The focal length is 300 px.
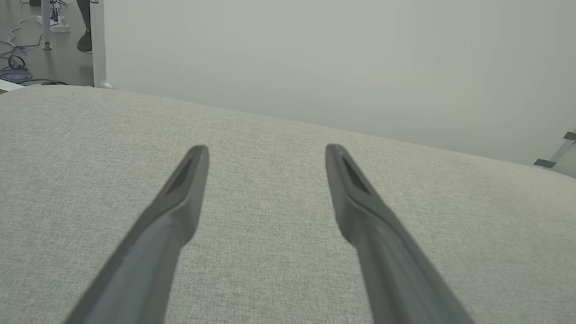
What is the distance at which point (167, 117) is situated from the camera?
15.05 inches

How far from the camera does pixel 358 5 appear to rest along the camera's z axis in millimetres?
584

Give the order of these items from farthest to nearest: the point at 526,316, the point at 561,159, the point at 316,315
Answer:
the point at 561,159
the point at 526,316
the point at 316,315

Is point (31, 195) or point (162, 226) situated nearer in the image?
point (162, 226)

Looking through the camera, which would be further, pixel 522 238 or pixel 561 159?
pixel 561 159

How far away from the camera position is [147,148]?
1.031 ft

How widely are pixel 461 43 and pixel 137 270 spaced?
757mm

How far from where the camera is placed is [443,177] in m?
0.44

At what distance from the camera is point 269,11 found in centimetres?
57.9

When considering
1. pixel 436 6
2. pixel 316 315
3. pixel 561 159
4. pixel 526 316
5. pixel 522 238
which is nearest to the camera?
pixel 316 315

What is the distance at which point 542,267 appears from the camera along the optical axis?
33.7 cm

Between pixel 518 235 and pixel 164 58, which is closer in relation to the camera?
pixel 518 235

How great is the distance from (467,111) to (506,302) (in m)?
0.57

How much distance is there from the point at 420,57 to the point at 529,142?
403 mm

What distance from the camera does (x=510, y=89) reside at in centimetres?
71.4

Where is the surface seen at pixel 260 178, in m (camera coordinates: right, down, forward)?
(-0.031, 0.018, 0.323)

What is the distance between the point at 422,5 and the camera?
23.25 inches

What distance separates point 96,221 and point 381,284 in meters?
0.24

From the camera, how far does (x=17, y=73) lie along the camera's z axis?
1016 millimetres

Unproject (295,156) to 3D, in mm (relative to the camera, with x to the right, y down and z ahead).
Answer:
(9, -8, 379)

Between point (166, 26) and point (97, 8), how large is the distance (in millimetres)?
148

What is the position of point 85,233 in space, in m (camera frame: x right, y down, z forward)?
(-0.157, 0.057, 0.218)

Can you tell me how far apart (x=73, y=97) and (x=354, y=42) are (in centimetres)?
53.6
